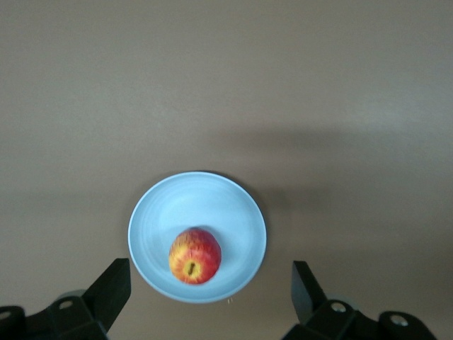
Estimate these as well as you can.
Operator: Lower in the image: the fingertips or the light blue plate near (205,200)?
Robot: The fingertips.
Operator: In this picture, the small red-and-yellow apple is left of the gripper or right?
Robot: left
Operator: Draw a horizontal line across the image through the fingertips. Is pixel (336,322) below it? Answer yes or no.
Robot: Yes.
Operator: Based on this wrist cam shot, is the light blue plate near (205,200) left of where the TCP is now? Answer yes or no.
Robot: Yes.
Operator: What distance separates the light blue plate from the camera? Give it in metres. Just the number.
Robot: 0.404
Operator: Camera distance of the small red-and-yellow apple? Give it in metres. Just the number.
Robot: 0.360
